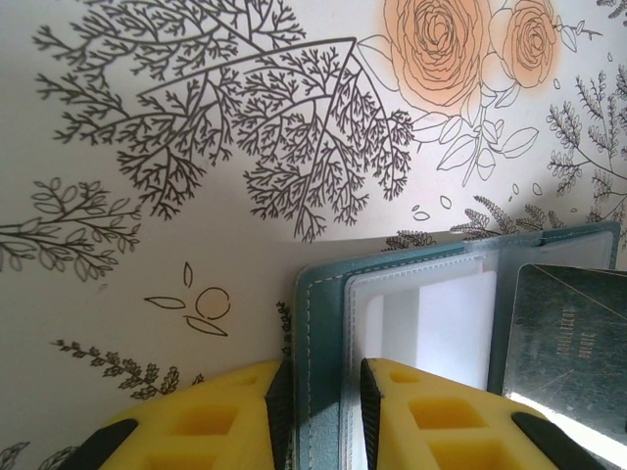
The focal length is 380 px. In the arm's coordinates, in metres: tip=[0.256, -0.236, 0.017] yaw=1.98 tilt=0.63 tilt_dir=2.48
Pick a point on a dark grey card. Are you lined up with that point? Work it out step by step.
Dark grey card: at (568, 343)
Going straight down, the gripper lands at: (324, 375)
Offset right in the picture ≈ 0.070 m
Offset up in the picture ≈ -0.002 m
Picture right, in the arm's axes = (cos(yaw), sin(yaw)) = (cos(1.98), sin(1.98)) = (-0.398, 0.917)
Picture up, in the arm's axes = (-sin(yaw), cos(yaw)) = (-0.917, -0.398)
Move = offset right × picture right + offset up × picture up = 0.070 × (-0.398, 0.917) + (-0.002) × (-0.917, -0.398) = (-0.026, 0.065) m
New position = tip + move = (0.256, -0.236) + (-0.026, 0.065) = (0.230, -0.171) m
Distance to move = √((-0.026)² + 0.065²) = 0.070 m
Lined up (within 0.02 m)? 0.070 ≥ 0.02, so no
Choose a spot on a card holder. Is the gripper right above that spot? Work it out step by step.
Card holder: at (312, 337)
Going straight down, the gripper lands at: (324, 375)
Offset right in the picture ≈ -0.005 m
Offset up in the picture ≈ 0.012 m
Picture right, in the arm's axes = (cos(yaw), sin(yaw)) = (cos(1.98), sin(1.98)) = (-0.398, 0.917)
Picture up, in the arm's axes = (-sin(yaw), cos(yaw)) = (-0.917, -0.398)
Move = offset right × picture right + offset up × picture up = -0.005 × (-0.398, 0.917) + 0.012 × (-0.917, -0.398) = (-0.009, -0.009) m
New position = tip + move = (0.256, -0.236) + (-0.009, -0.009) = (0.247, -0.245) m
Distance to move = √((-0.009)² + (-0.009)²) = 0.013 m
Lined up (within 0.02 m)? 0.013 < 0.02, so yes
